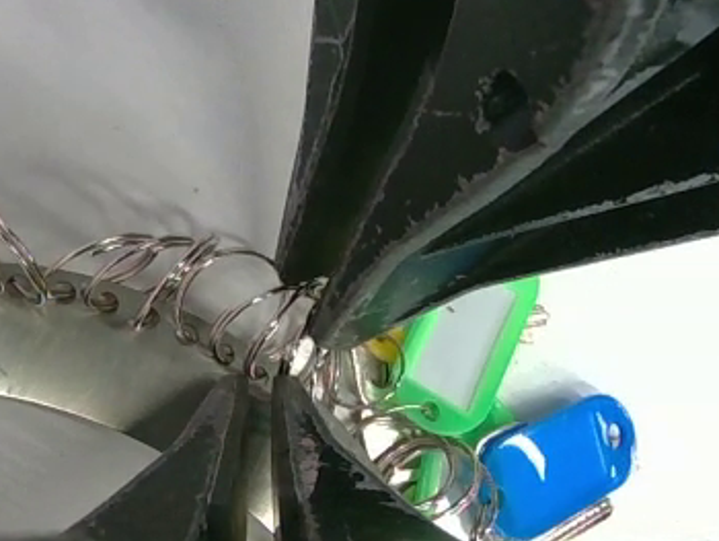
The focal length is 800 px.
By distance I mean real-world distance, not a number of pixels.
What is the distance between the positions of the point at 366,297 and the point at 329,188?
0.018 m

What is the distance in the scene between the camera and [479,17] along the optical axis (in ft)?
0.249

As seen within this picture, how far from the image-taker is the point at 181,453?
0.101 m

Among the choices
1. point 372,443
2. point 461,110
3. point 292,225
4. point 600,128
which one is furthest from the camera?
point 372,443

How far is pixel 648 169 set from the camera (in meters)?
0.109

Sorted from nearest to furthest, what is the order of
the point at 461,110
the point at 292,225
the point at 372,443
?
the point at 461,110 < the point at 292,225 < the point at 372,443

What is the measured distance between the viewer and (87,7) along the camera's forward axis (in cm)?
15.1

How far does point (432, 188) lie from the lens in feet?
0.323

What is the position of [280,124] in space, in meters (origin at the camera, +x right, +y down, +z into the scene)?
(-0.017, -0.030, 0.166)

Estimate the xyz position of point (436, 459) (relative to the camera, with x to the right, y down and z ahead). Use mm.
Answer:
(15, 38, 165)

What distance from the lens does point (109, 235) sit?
148 mm

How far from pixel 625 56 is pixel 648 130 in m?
0.048

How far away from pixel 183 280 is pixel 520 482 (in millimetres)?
81

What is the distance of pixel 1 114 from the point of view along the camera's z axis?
0.141m

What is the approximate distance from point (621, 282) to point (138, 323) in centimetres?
11.8

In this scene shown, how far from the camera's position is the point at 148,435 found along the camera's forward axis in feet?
0.484

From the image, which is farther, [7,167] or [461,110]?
[7,167]

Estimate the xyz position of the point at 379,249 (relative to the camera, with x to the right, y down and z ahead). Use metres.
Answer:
(0.003, -0.003, 0.116)

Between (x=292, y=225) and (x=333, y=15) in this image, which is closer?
(x=333, y=15)

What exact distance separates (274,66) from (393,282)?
6.5cm

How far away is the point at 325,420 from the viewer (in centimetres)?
11.7

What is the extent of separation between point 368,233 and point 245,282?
0.163 ft
